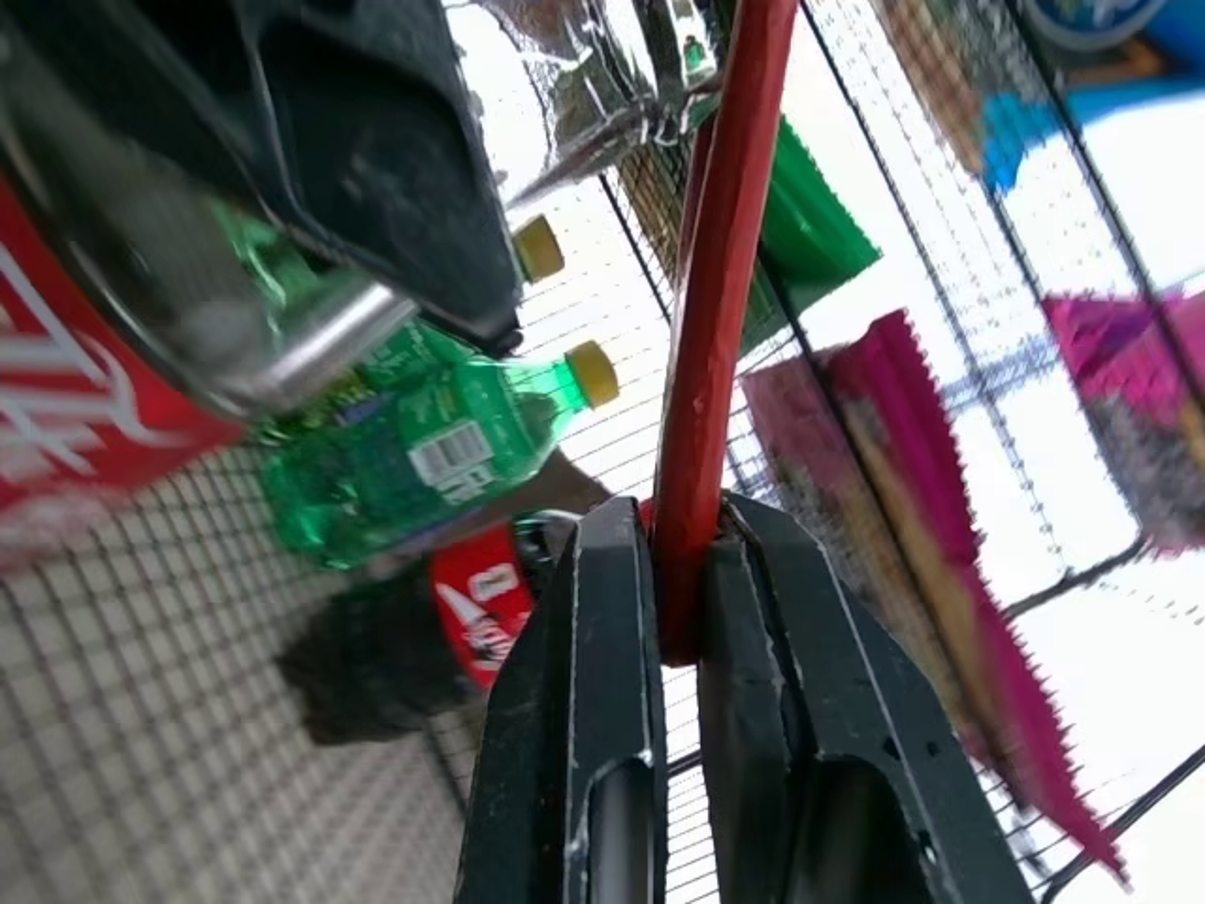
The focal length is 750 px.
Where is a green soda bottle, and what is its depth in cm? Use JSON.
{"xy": [449, 443], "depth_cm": 30.0}
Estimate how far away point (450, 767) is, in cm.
37.0
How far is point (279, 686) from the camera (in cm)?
25.7
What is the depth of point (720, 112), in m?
0.080
